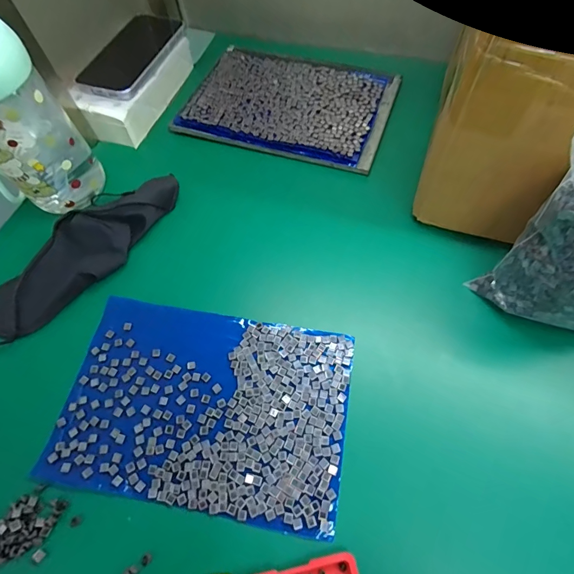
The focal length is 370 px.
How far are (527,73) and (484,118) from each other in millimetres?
36

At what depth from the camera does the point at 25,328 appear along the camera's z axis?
1.089ft

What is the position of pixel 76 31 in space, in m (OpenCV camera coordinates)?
(-0.239, -0.290, 0.416)

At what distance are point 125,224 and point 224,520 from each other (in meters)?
0.279

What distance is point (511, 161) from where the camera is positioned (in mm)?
276

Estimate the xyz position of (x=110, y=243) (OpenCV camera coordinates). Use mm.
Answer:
(-173, -43, 358)

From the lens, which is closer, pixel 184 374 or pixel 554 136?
pixel 554 136

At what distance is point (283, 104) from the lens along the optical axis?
0.449 metres

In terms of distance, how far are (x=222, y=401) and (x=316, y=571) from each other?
0.427ft

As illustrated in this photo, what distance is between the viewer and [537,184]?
0.281 metres

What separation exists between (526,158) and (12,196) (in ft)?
1.624

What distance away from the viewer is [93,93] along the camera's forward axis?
41.9 cm

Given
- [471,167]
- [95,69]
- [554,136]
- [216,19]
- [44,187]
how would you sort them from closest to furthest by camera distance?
[554,136] < [471,167] < [44,187] < [95,69] < [216,19]

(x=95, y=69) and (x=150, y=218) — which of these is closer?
(x=150, y=218)

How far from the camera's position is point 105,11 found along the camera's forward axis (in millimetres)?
450

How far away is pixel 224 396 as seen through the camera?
0.296 m

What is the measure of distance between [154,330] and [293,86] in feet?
1.141

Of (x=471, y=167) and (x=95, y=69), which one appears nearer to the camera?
(x=471, y=167)

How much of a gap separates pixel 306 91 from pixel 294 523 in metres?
0.459

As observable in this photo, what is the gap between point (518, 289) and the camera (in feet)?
0.945

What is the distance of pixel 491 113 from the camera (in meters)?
0.254

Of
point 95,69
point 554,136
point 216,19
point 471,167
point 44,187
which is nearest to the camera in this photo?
point 554,136

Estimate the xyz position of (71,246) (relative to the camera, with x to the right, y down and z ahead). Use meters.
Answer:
(-0.201, -0.038, 0.343)
